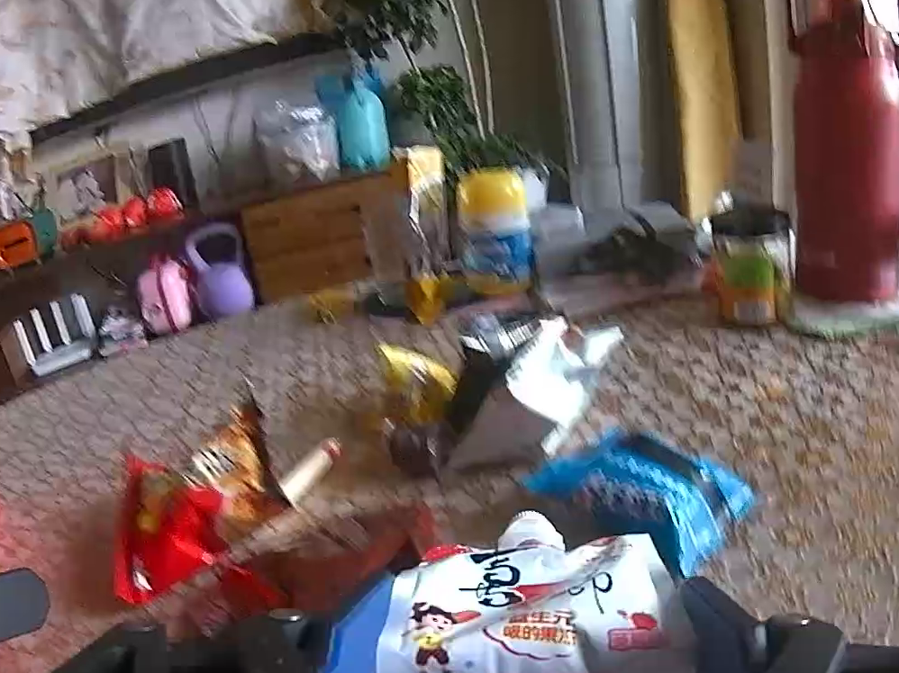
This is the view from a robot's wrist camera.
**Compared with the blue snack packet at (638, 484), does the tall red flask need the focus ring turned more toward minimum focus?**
no

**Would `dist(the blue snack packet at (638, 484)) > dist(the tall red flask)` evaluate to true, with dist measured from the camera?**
no

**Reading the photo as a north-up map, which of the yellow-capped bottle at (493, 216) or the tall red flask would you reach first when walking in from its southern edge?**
the yellow-capped bottle

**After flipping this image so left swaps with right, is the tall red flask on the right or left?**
left

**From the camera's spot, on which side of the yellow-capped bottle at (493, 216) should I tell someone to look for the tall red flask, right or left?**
right

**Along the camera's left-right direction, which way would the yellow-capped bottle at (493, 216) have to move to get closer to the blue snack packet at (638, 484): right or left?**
right

